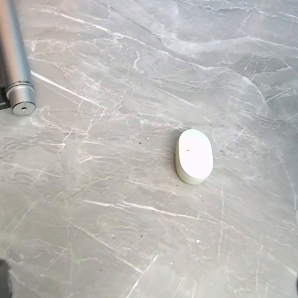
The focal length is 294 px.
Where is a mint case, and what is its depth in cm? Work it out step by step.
Location: (193, 156)
Endpoints: (194, 129), (194, 184)
Span in pixels = 184 - 129 = 55 px
Physical span: about 6.1 cm
Distance = focal length * physical span / span in pixels = 294 * 6.1 / 55 = 32.6 cm
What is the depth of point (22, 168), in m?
0.311
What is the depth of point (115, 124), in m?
0.365
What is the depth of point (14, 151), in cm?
31.9
